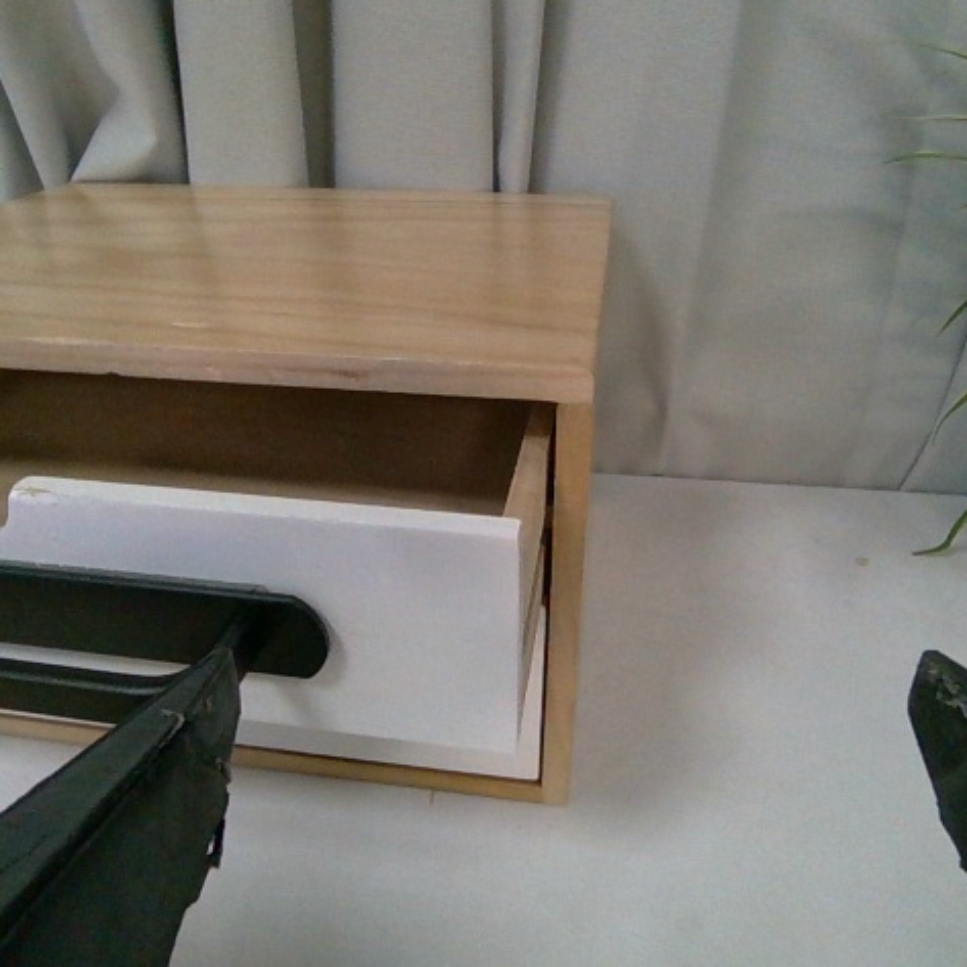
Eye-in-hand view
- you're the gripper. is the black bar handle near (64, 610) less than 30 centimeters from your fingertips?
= yes
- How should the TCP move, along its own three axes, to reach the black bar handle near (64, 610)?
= left: 12.9 centimeters; down: 7.5 centimeters; forward: 10.3 centimeters
